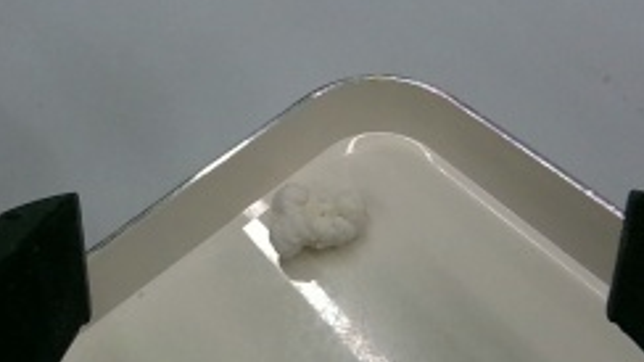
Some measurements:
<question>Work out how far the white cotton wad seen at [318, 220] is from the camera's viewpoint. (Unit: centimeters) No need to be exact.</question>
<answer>around 15 cm</answer>
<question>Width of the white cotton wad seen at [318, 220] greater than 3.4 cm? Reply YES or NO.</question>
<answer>NO</answer>
